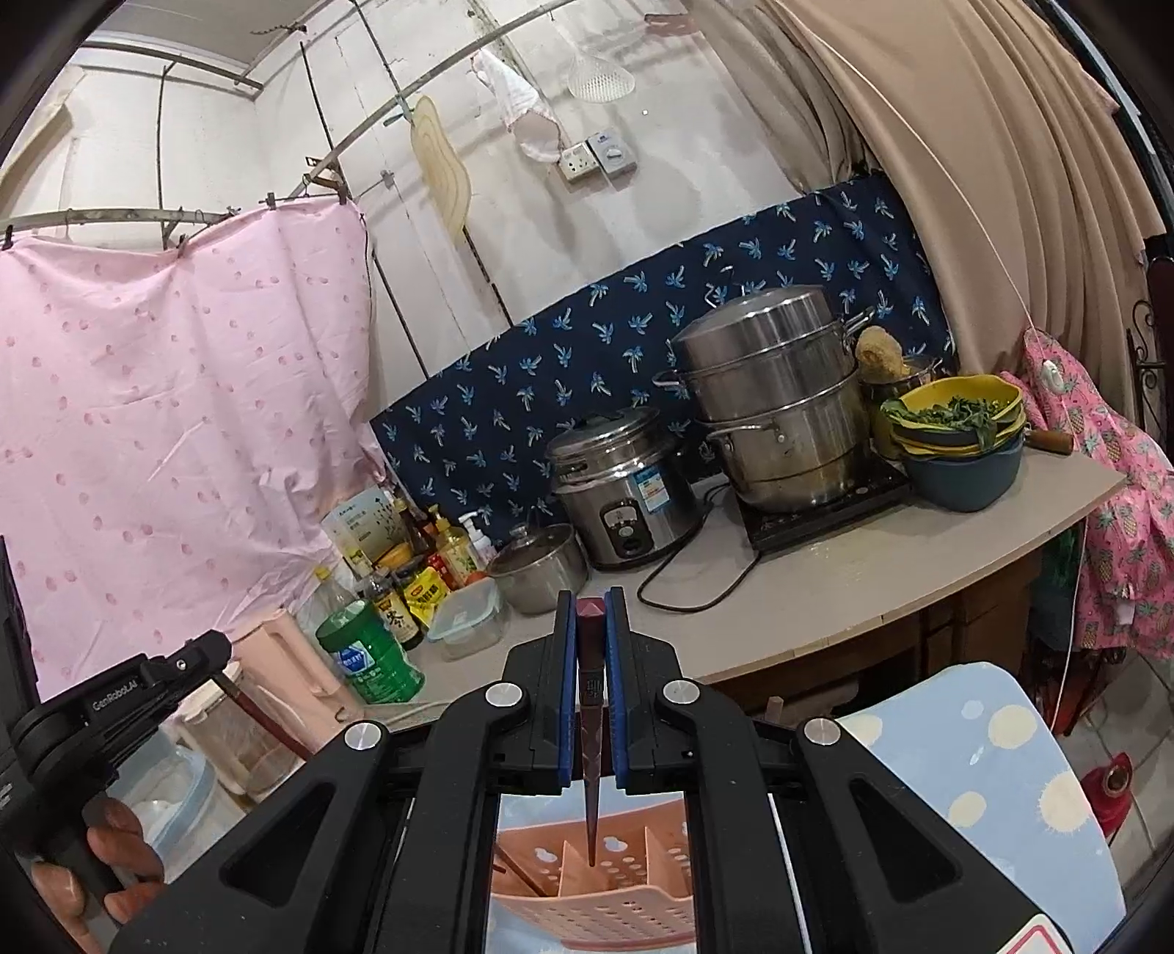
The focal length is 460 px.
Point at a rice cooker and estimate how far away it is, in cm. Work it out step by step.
Position in the image: (621, 485)
Edges: (569, 515), (677, 459)
Span in the image = √((677 − 569)² + (515 − 459)²) = 122 px
Physical span ≈ 22.3 cm
Depth = focal length × physical span / span in the image = 460 × 22.3 / 122 = 84.1 cm
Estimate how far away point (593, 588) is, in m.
0.844
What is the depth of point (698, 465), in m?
1.045
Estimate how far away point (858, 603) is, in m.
0.477
